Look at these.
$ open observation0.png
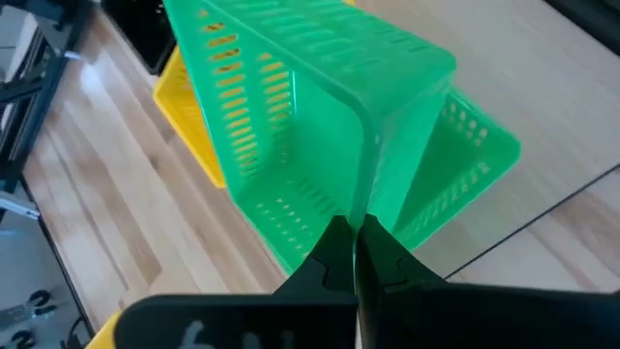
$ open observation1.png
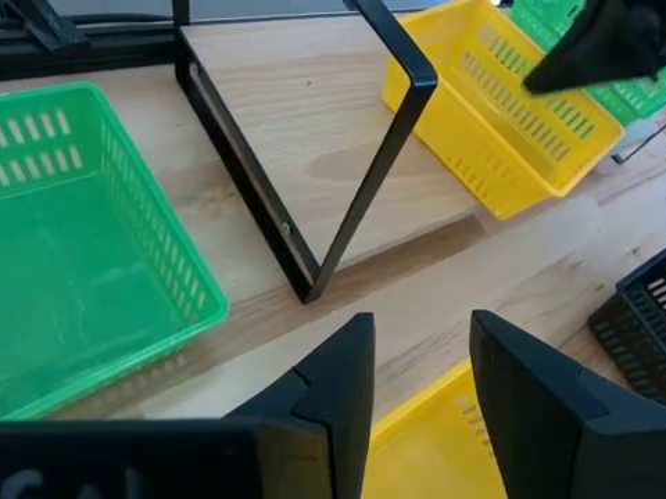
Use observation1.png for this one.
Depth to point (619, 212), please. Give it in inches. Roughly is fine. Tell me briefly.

Looks like 17 inches.

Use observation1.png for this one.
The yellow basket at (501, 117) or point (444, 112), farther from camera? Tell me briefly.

The yellow basket at (501, 117), by depth.

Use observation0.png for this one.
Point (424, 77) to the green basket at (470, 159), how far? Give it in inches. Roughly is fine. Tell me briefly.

That's roughly 6 inches.

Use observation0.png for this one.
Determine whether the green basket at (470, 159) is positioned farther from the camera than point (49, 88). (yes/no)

No

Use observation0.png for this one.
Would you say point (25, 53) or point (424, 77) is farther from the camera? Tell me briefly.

Point (25, 53) lies farther out.

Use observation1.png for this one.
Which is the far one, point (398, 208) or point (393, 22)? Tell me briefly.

Point (398, 208) is further away.

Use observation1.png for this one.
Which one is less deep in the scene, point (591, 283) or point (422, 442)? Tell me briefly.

point (422, 442)

